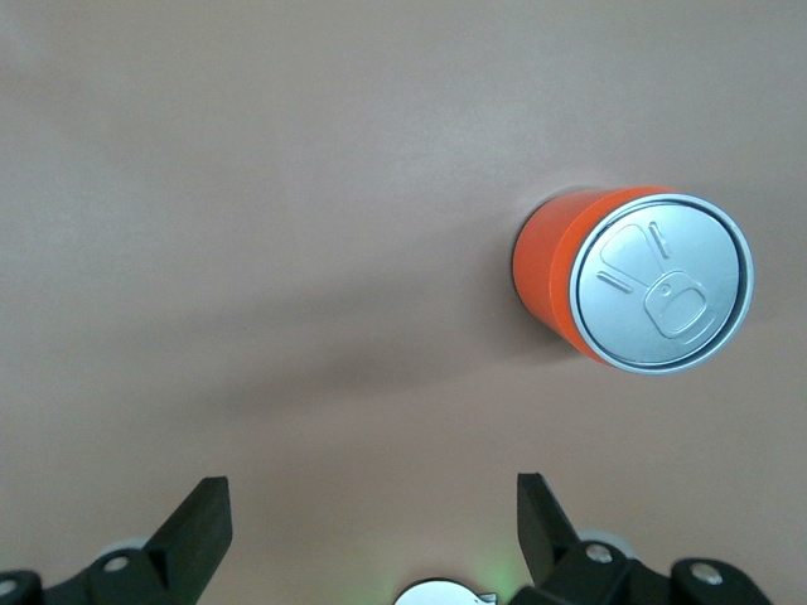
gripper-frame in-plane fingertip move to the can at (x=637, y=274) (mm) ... 219 to the right and 55 up
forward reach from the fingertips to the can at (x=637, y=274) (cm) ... 28
